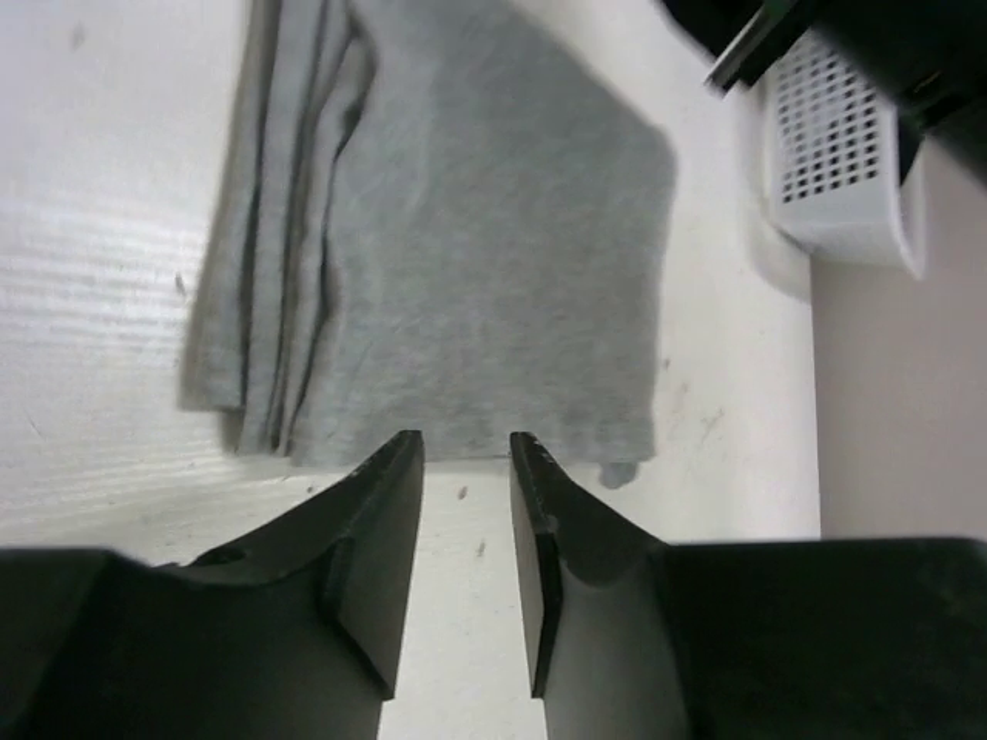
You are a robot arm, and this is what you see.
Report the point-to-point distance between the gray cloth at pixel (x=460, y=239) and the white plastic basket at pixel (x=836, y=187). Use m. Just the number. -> 0.435
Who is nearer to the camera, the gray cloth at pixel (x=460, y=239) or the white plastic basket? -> gray cloth
